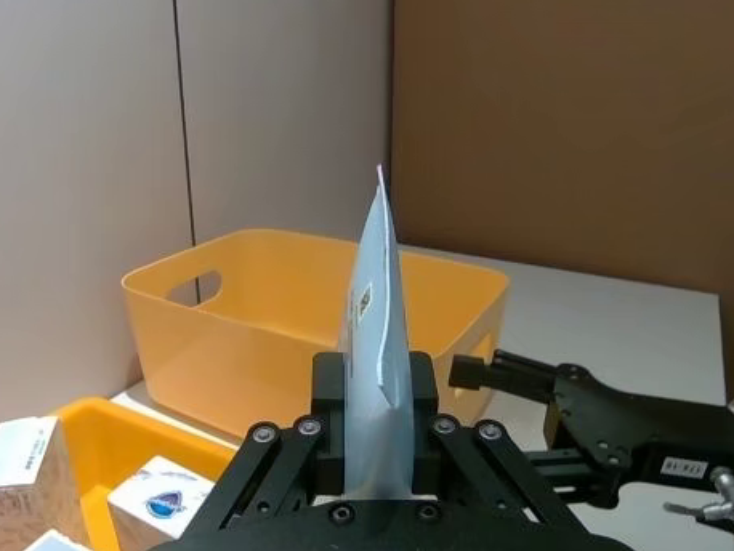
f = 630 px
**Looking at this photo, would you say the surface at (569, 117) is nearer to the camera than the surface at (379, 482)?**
no

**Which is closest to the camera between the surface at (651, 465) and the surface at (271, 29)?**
the surface at (651, 465)

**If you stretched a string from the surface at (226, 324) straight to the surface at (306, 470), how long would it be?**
roughly 321 mm

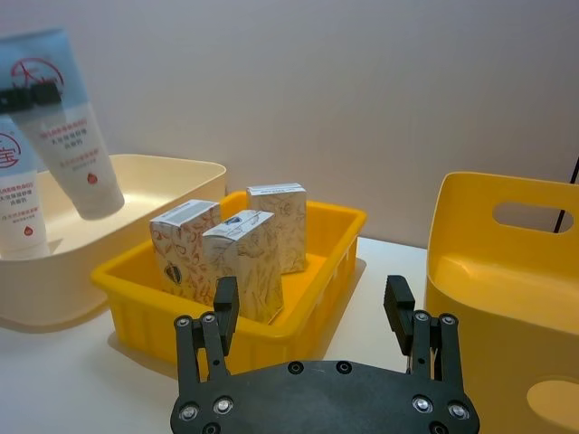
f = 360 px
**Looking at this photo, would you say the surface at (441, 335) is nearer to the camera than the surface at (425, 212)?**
yes

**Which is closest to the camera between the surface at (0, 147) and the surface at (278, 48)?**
the surface at (0, 147)

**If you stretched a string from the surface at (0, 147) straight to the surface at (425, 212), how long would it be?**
roughly 511 mm

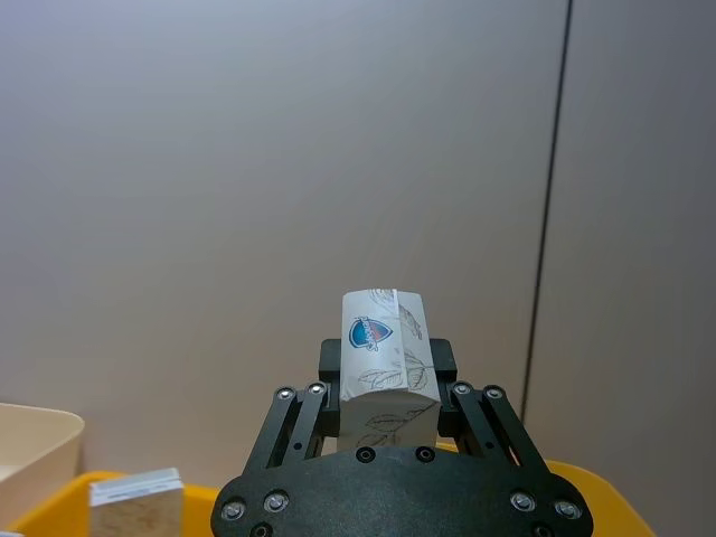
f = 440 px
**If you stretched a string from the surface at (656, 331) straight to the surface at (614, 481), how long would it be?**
roughly 151 mm

